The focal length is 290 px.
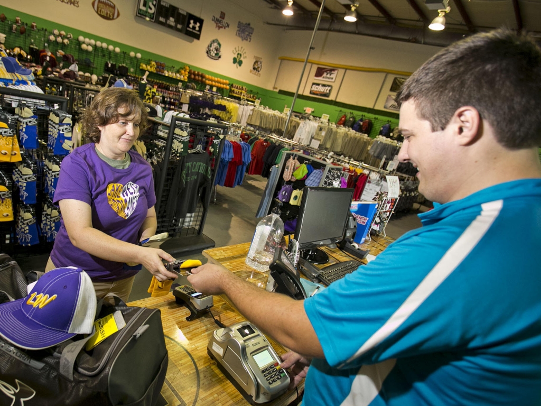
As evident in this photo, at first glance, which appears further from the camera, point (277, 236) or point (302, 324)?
point (277, 236)

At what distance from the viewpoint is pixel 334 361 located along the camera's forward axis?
611 mm

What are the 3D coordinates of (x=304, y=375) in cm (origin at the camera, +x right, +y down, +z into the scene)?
(13, 68, 116)

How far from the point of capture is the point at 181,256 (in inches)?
145

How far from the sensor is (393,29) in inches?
412

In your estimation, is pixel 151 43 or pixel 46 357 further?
pixel 151 43

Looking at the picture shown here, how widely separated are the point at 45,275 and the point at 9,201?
2306 millimetres

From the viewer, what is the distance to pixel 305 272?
6.64 feet

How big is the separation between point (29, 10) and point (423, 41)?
1151 centimetres

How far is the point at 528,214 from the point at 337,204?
5.52ft

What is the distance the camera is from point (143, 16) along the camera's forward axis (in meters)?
9.12

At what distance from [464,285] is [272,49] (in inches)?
602

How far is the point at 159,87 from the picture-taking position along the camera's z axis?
9430 mm

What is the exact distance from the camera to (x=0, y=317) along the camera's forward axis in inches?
31.3

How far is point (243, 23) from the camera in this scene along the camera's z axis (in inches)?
472

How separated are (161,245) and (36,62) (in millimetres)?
7109

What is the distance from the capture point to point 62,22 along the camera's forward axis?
7.82 meters

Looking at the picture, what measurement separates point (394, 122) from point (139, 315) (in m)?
11.8

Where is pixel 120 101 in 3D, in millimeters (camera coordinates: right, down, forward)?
(-838, -564, 1634)

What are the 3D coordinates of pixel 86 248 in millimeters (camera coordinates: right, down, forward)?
(-841, 207, 1342)

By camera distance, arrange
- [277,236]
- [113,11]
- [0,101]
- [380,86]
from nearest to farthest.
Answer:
1. [277,236]
2. [0,101]
3. [113,11]
4. [380,86]

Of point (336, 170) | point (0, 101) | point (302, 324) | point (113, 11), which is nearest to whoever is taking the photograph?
point (302, 324)

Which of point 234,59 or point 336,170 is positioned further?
point 234,59
